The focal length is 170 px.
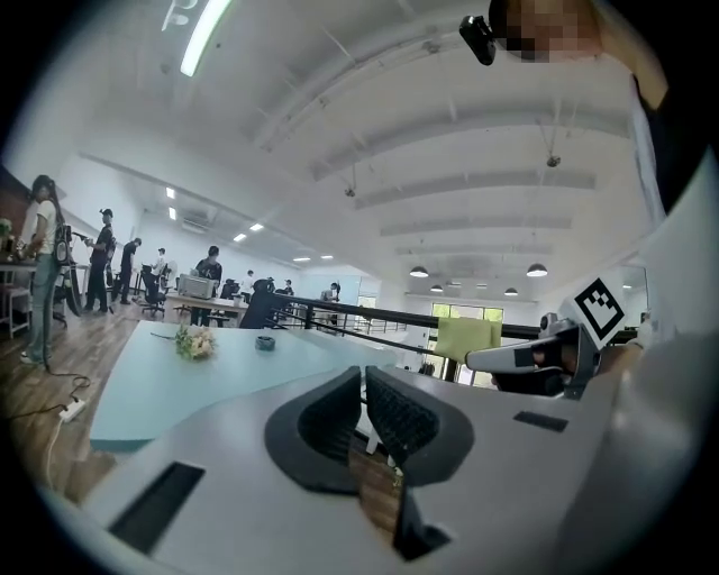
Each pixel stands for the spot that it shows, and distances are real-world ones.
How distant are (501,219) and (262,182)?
539.2 centimetres

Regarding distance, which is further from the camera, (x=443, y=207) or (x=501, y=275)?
(x=501, y=275)

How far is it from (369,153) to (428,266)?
196.14 inches

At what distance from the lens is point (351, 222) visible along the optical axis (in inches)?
173.06

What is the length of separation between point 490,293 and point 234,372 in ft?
23.65

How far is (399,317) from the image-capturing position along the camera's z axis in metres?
1.18

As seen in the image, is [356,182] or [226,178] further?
[356,182]

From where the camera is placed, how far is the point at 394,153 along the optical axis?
2587mm

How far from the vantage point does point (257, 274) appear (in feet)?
16.81

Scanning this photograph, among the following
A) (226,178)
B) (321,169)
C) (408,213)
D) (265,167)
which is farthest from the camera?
(408,213)

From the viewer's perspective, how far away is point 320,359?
716 millimetres

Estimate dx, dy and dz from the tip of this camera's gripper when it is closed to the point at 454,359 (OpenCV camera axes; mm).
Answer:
(560, 394, 795)

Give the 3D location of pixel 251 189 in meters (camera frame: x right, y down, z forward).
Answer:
(-1.790, -1.590, 2.279)

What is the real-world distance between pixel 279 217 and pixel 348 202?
6.739 ft

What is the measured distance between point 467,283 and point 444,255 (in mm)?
1491

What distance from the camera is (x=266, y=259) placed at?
17.446 ft

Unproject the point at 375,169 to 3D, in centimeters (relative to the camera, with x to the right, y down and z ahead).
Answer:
(31.0, -237.9, 304.0)

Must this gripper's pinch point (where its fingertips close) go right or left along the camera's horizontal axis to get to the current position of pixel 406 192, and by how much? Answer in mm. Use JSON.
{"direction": "right", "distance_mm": 1028}

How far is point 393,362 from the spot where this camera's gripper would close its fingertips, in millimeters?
827

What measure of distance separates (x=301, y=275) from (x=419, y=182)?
4635mm

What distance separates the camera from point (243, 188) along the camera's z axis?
2.17 m

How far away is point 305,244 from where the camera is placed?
330.1cm

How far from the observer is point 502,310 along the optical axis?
514.6 cm

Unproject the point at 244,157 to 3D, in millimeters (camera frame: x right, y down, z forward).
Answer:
(-1900, -2106, 2059)

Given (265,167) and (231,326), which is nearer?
(265,167)

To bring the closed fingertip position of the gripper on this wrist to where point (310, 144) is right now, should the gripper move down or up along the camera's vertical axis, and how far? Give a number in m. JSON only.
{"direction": "up", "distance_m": 2.556}

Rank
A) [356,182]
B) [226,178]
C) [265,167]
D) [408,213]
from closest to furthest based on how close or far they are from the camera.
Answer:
[226,178] < [265,167] < [356,182] < [408,213]
